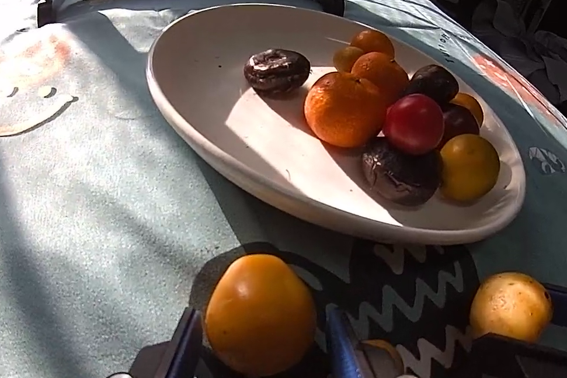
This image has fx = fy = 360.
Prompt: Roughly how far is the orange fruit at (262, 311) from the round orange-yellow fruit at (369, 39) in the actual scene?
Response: About 0.252 m

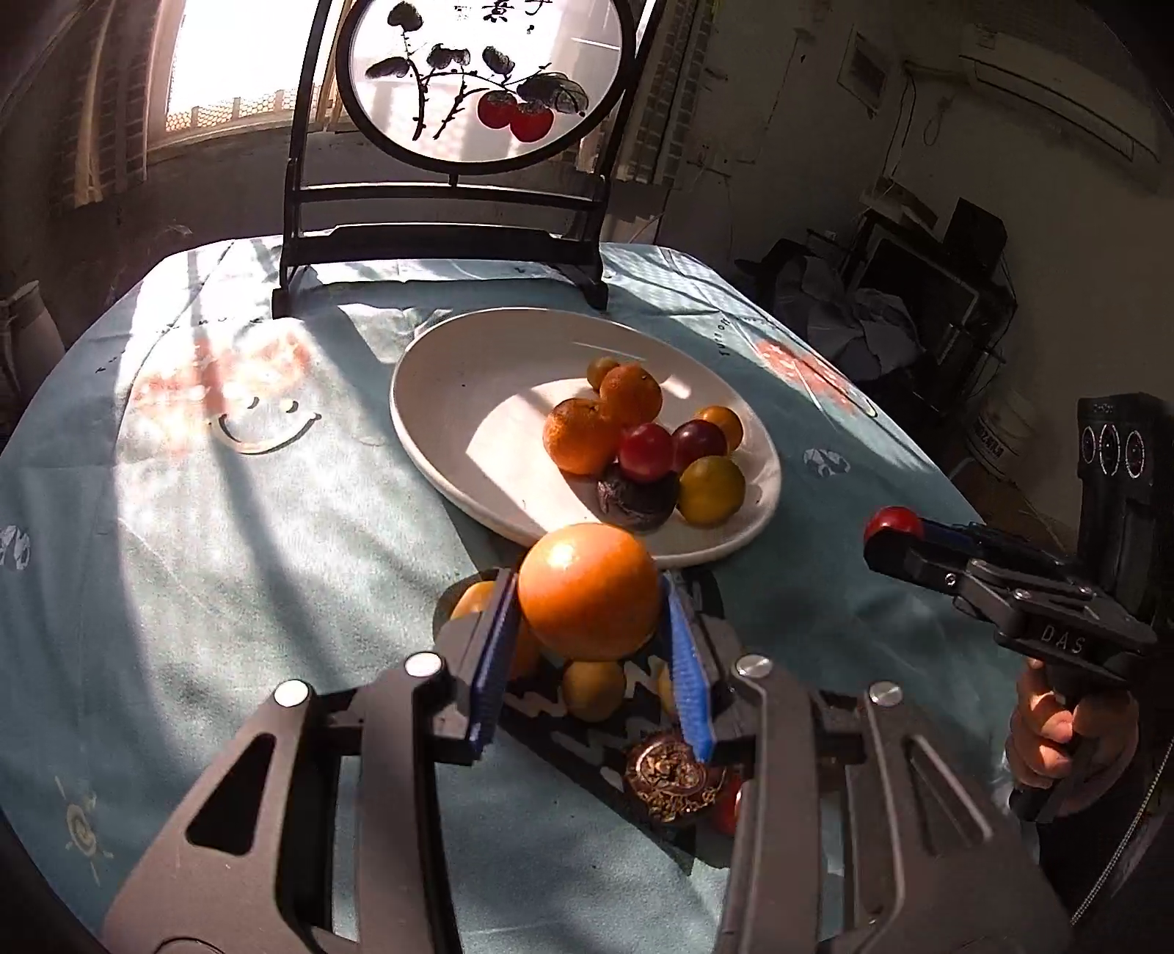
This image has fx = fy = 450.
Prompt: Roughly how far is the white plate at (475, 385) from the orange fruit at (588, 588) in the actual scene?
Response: About 0.236 m

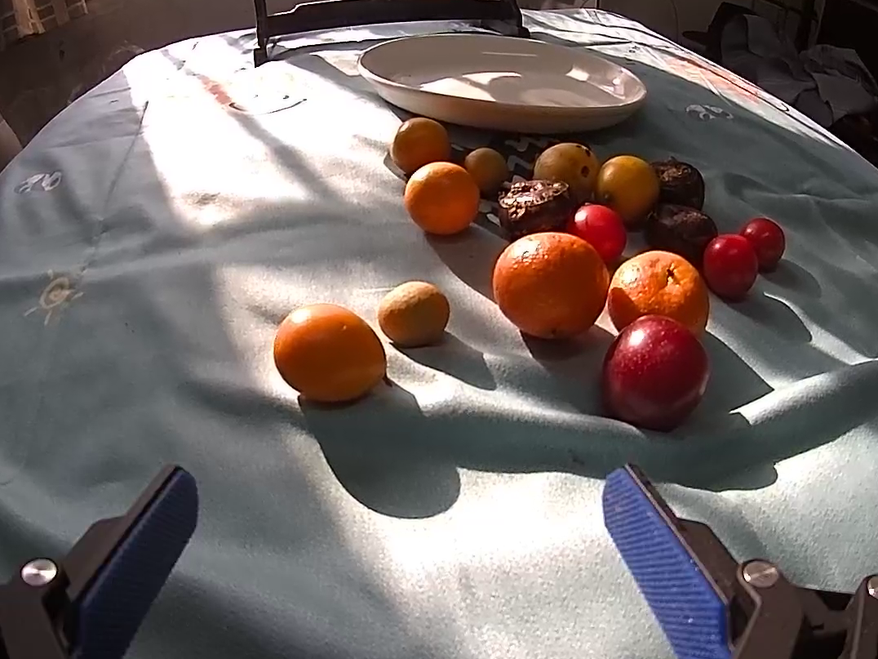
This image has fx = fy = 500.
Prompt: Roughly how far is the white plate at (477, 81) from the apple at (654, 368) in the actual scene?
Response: About 0.378 m

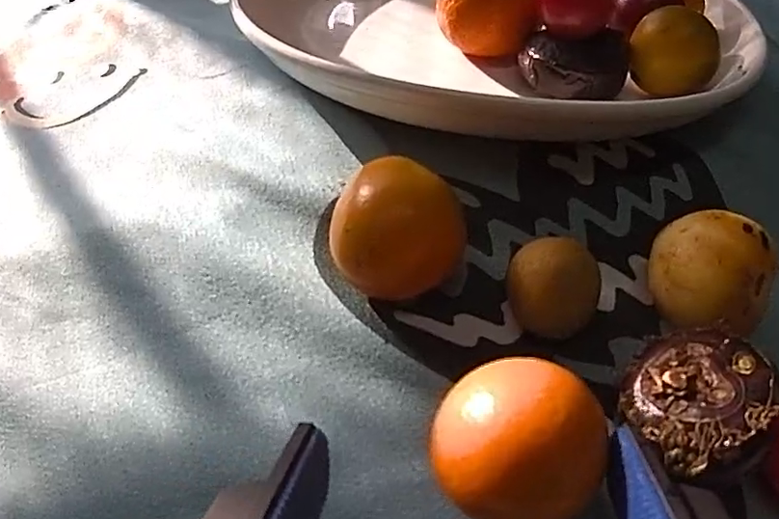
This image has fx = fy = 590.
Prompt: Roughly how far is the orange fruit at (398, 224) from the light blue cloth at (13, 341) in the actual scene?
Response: About 0.130 m

